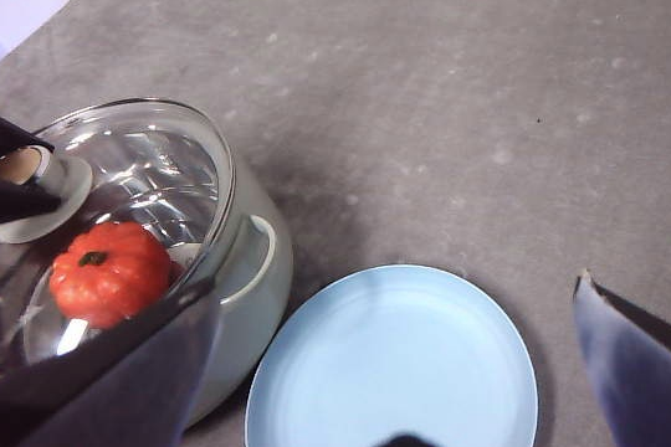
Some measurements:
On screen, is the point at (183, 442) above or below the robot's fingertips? In the picture, the point at (183, 442) is below the robot's fingertips.
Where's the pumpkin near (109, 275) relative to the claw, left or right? left
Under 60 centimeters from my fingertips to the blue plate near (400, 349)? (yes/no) yes
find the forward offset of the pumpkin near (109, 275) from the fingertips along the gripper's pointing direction 0.224 meters more.
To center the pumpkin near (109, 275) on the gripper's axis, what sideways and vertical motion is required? Aligning the claw with the pumpkin near (109, 275) in the gripper's frame takes 0.198 meters to the left and 0.127 meters down.
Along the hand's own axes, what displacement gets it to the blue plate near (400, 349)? Shift 0.003 meters to the right, 0.196 meters down and 0.231 meters forward.
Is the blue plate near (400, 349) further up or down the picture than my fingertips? In the picture, the blue plate near (400, 349) appears further down.
